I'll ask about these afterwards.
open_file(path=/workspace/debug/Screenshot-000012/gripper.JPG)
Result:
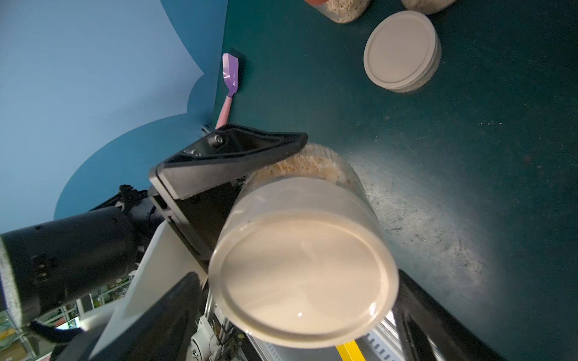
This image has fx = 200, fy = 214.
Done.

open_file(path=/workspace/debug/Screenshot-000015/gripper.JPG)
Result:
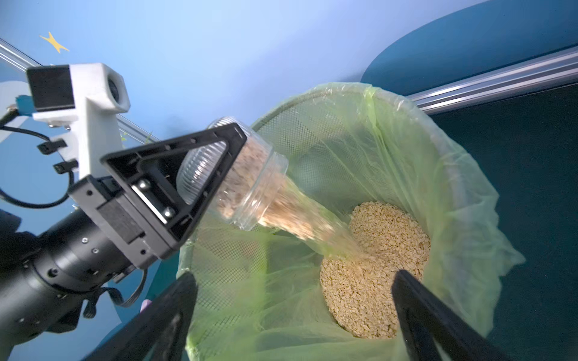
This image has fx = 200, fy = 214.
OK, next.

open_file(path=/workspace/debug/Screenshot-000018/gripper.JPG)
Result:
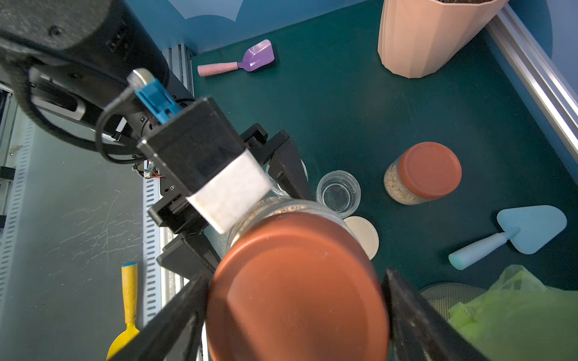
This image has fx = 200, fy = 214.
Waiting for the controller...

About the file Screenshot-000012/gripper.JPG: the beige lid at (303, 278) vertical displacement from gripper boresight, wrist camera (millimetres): 10 up
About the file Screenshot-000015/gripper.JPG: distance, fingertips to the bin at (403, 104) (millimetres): 151
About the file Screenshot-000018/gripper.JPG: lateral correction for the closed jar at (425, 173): right
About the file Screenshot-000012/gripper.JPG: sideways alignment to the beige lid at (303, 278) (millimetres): 6 to the right
